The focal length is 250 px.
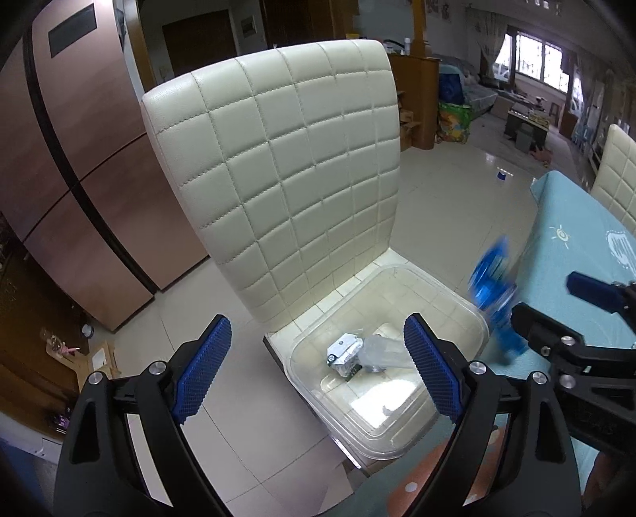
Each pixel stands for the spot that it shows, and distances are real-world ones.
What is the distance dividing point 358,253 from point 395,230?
2.796 feet

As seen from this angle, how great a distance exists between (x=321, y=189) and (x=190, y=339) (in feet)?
3.319

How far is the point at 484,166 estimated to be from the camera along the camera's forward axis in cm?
170.4

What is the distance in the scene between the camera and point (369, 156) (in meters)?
0.392

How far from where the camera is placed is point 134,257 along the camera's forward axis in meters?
0.995

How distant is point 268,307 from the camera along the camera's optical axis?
44.1 centimetres

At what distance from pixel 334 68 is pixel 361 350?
0.443m

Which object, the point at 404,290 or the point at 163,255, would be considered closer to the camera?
the point at 404,290

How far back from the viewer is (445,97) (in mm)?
1867

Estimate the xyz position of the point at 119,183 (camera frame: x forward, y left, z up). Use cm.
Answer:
(76.9, 85.4, 31.1)

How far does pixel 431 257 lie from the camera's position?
1163 mm

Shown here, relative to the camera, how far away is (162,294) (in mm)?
1212

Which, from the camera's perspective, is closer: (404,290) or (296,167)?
(296,167)

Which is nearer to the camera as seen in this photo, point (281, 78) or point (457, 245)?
point (281, 78)

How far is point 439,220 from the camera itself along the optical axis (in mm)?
1326

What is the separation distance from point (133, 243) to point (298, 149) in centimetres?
108.7

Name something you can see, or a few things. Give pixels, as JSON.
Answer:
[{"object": "clear bin", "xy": [470, 314]}]

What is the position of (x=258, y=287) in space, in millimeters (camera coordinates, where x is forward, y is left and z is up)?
(390, 95, -52)
